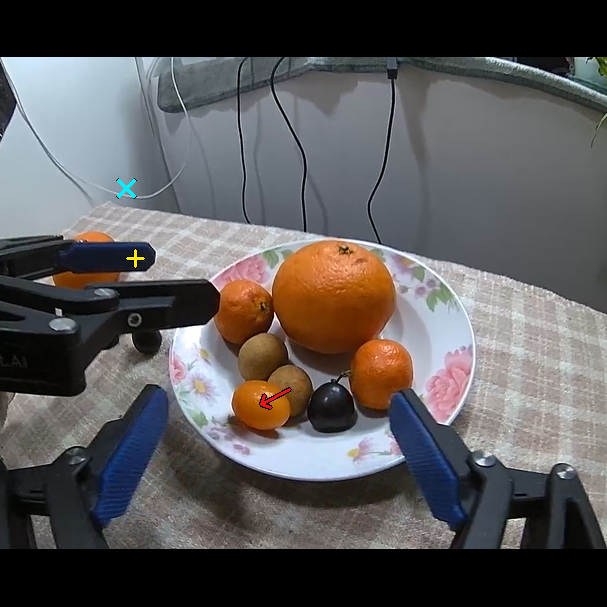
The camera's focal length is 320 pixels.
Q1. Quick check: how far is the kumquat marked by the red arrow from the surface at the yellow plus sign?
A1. The distance is about 4.5 in.

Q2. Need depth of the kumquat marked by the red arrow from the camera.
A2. That's 5.7 in.

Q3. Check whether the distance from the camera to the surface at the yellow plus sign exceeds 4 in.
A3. Yes

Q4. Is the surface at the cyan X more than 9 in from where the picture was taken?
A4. Yes

